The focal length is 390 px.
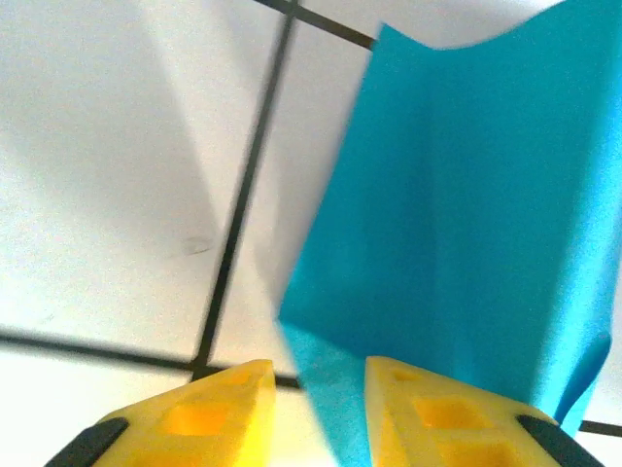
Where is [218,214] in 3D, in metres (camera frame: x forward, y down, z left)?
(0.099, -0.006, 0.024)

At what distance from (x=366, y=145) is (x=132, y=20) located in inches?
2.69

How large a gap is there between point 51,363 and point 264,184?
66 millimetres

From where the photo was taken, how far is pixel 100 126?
0.299ft

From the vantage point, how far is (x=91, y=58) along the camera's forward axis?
9.1 cm

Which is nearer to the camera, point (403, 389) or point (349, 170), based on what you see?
point (403, 389)

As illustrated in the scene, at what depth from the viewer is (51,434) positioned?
0.087m

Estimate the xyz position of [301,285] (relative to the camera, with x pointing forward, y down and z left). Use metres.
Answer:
(0.105, 0.013, 0.002)

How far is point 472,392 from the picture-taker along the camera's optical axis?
7.1cm

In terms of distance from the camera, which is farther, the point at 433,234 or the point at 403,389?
the point at 433,234

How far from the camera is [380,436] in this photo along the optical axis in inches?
3.08

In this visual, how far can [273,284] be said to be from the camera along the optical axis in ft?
0.338

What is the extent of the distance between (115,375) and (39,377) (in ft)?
0.051

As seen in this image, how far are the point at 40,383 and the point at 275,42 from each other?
4.04 inches

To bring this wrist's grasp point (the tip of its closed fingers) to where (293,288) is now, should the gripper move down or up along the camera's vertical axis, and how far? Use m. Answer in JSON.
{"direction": "up", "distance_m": 0.021}

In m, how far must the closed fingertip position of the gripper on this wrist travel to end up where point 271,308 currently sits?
0.022

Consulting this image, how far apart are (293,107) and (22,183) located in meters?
0.068

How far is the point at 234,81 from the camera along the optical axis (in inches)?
3.98

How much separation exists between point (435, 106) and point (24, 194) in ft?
0.370

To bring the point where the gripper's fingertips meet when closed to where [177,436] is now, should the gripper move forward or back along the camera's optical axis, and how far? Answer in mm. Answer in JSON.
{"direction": "back", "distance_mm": 33}

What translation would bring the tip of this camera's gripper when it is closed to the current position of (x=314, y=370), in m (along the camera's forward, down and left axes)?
(0.011, 0.002, 0.001)

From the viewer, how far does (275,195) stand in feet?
0.340

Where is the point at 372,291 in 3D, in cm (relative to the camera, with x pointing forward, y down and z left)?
(11.0, 1.5, -1.8)

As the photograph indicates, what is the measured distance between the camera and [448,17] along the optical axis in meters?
0.122
